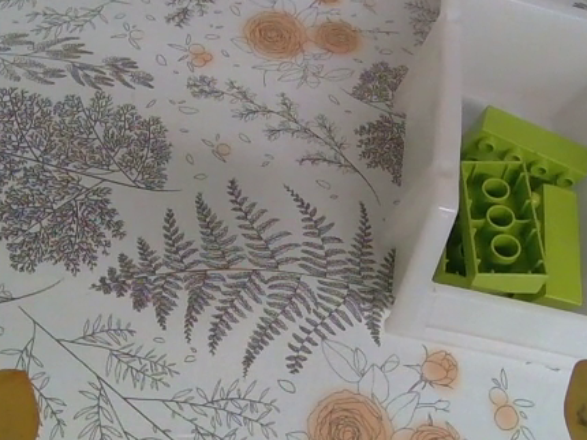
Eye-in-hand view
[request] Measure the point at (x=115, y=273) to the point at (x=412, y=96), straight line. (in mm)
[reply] 186 mm
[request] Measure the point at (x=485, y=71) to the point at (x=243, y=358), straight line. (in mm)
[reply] 218 mm
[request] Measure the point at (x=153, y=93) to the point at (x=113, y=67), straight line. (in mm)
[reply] 29 mm
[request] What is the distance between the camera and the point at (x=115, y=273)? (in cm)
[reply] 25.8 cm
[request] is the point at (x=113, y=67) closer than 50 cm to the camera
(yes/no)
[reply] yes
